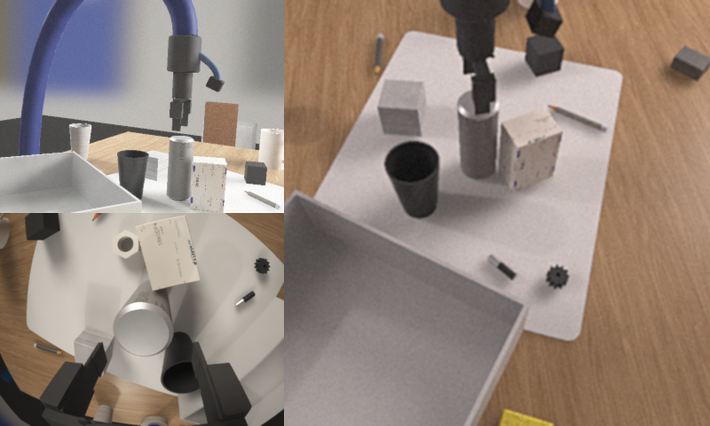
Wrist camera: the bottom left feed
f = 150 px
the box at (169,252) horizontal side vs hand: right
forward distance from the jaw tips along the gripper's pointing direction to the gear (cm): 14.1
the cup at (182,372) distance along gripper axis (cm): 10.1
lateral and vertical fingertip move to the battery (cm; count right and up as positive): (16.0, 0.2)
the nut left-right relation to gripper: left
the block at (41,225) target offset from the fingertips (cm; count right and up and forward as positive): (-18.1, 14.2, 10.8)
